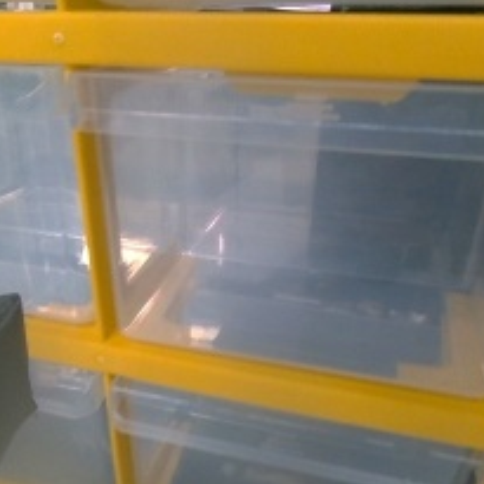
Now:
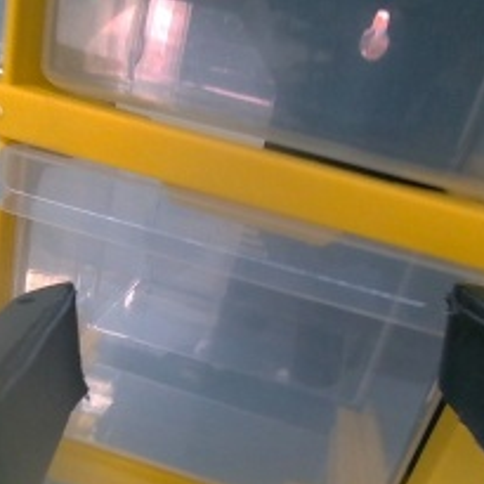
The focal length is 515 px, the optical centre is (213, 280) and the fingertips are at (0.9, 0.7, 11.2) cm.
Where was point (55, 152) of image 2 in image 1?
[118, 67]
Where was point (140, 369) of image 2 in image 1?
[239, 288]
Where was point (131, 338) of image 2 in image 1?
[226, 260]
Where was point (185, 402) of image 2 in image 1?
[289, 311]
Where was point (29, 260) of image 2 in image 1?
[116, 181]
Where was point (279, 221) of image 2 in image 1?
[344, 83]
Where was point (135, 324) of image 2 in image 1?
[229, 246]
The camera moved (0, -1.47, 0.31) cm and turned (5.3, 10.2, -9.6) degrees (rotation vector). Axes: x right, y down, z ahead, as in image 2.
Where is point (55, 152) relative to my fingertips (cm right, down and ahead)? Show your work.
In image 1: (118, 67)
Lens distortion: small
With the camera's turn undone = (118, 67) rotated by (-5.3, -10.2, 9.6) degrees = (59, 92)
Parallax in y = 92 - 152 = -60 px
Pixels from centre = 92 - 280 = -188 px
Depth = (focal length * move down - pixels from centre * move ahead) / parallax = (515 * (-1.47) - (-188) * 0.31) / (-60) = (-757.05 - (-58.28)) / (-60) = -698.77 / (-60) = 11.6 cm
Right of the camera = (x - centre x) * depth / focal length = (55 - 213) * 11.6 / 515 = -3.6 cm
Down from the camera = (y - centre y) * depth / focal length = (152 - 280) * 11.6 / 515 = -2.9 cm
From the fingertips = (right, down, depth) - fingertips = (-3.6, -2.9, 11.6) - (0.9, 0.7, 11.2) = (-4.5, -3.6, 0.4) cm
Would closing now pinch that exact spot? no
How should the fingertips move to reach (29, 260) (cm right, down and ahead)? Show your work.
In image 1: (116, 181)
Lens distortion: small
With the camera's turn undone = (116, 181) rotated by (-5.3, -10.2, 9.6) degrees = (34, 203)
Parallax in y = 203 - 260 = -57 px
Pixels from centre = 203 - 280 = -77 px
Depth = (focal length * move down - pixels from centre * move ahead) / parallax = (515 * (-1.47) - (-77) * 0.31) / (-57) = (-757.05 - (-23.87)) / (-57) = -733.18 / (-57) = 12.9 cm
Right of the camera = (x - centre x) * depth / focal length = (29 - 213) * 12.9 / 515 = -4.6 cm
Down from the camera = (y - centre y) * depth / focal length = (260 - 280) * 12.9 / 515 = -0.5 cm
From the fingertips = (right, down, depth) - fingertips = (-4.6, -0.5, 12.9) - (0.9, 0.7, 11.2) = (-5.5, -1.2, 1.7) cm
Would closing now pinch that exact spot? no
